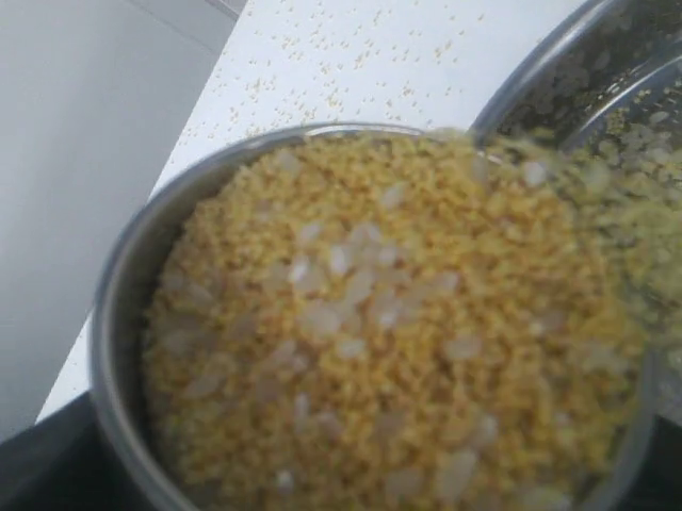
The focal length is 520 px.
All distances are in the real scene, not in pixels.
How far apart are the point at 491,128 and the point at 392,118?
0.096 meters

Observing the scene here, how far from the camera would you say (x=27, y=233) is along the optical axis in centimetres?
76.5

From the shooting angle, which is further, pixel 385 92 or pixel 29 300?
pixel 29 300

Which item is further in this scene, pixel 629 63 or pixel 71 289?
pixel 71 289

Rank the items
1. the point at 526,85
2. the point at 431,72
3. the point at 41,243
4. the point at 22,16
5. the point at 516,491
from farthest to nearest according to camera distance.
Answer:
the point at 41,243, the point at 22,16, the point at 431,72, the point at 526,85, the point at 516,491

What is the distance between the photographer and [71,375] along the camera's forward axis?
0.375 m

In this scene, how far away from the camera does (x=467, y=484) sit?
6.2cm

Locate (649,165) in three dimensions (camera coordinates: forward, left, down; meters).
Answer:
(0.155, -0.091, -0.019)

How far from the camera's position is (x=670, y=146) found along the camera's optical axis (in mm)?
153

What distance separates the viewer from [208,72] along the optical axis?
848mm

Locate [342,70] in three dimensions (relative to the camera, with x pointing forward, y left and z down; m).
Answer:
(0.270, -0.002, -0.083)

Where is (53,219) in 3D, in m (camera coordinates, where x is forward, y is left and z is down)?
(0.780, 0.421, -0.018)

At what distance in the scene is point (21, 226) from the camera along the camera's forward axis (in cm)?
75.6

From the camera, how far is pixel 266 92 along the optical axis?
0.308 metres

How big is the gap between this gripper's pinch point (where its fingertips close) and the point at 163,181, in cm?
27.3

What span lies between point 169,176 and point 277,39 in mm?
116

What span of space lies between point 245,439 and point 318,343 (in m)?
0.016

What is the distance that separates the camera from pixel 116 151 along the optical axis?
31.49 inches

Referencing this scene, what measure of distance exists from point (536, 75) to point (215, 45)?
0.779 meters

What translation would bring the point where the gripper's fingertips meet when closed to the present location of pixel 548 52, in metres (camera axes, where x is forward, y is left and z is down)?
(0.026, -0.056, -0.081)

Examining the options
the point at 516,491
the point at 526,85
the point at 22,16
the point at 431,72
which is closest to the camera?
the point at 516,491

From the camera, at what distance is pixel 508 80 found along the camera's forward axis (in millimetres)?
149

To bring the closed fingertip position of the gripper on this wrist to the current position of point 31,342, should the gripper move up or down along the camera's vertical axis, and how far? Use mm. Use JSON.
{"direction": "down", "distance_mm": 143}

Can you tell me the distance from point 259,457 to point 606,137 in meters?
0.146

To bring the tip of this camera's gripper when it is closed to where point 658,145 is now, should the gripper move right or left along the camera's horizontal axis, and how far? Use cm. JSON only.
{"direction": "right", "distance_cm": 9.2}

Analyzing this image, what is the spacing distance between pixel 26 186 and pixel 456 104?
0.710 metres
